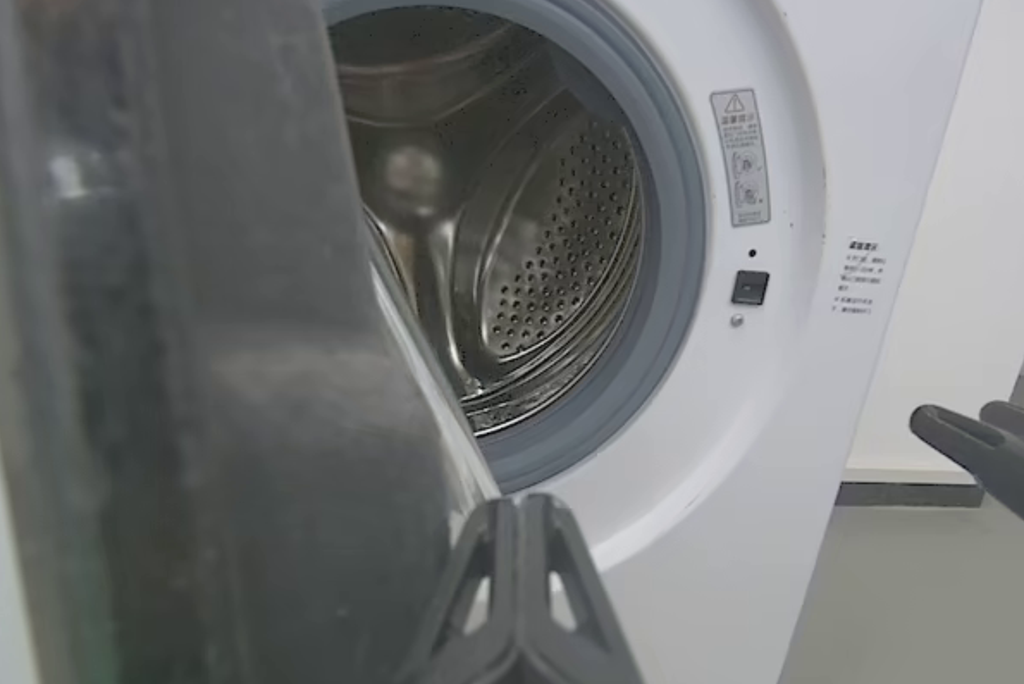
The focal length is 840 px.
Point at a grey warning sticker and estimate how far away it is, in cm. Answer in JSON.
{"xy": [737, 100], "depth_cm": 50.6}
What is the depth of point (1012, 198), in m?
1.165
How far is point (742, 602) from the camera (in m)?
0.658
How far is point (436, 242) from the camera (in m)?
0.894
